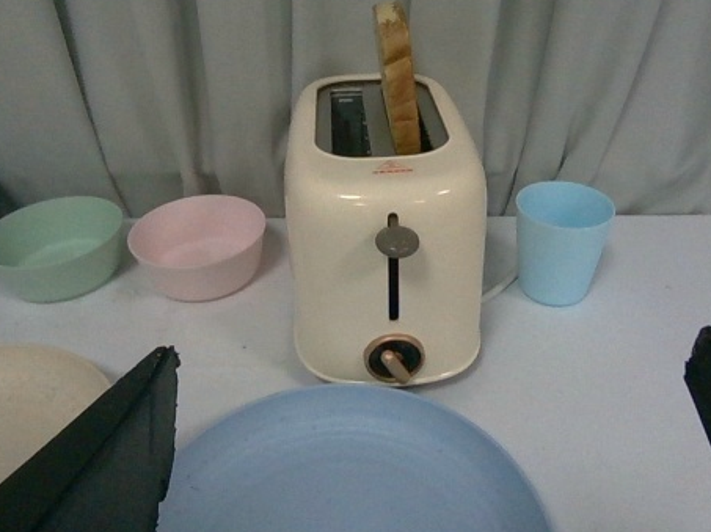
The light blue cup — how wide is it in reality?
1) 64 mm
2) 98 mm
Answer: 1
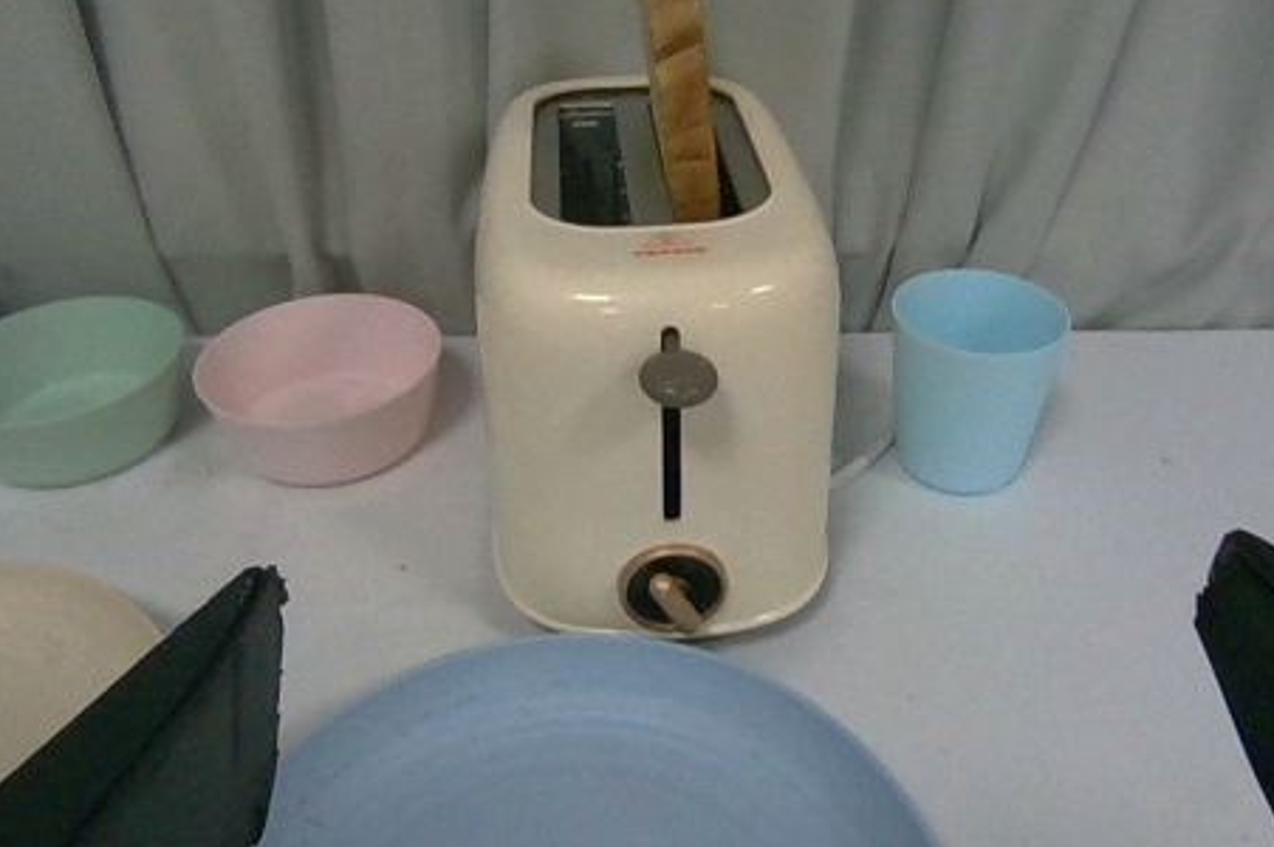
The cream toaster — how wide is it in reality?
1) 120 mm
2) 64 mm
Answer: 1
